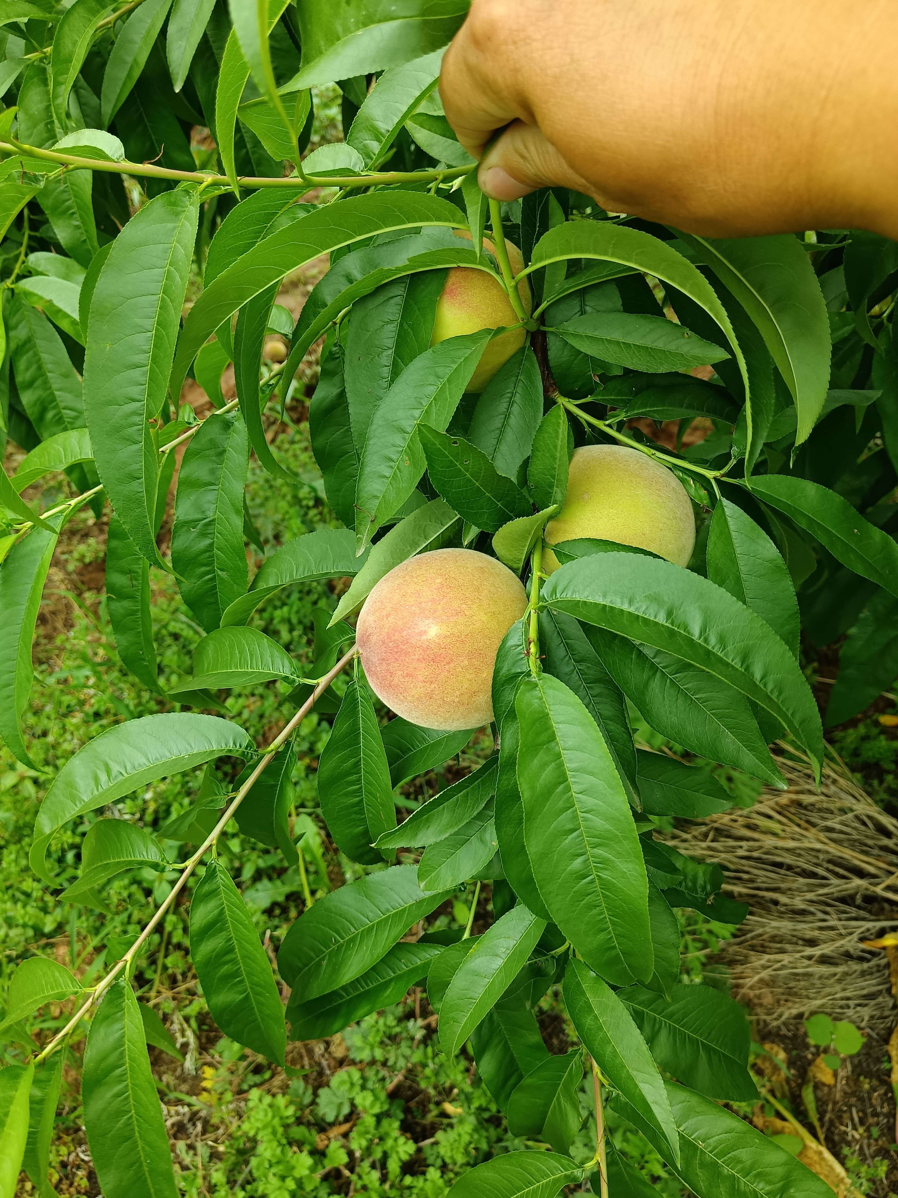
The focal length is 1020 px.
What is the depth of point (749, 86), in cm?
25.3
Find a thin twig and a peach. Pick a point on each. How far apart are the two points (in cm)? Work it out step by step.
Thin twig: at (197, 857), depth ≈ 40.7 cm
Peach: at (440, 635), depth ≈ 35.7 cm
Gap in the image plane ≈ 13.2 cm
Depth gap = 40.7 − 35.7 = 5.0 cm
Total distance = √(gap in the image plane² + depth gap²) = √(13.2² + 5.0²) = 14.1 cm
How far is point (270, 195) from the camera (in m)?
0.343
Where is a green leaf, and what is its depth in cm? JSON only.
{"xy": [138, 352], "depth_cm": 32.9}
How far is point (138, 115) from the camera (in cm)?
55.2
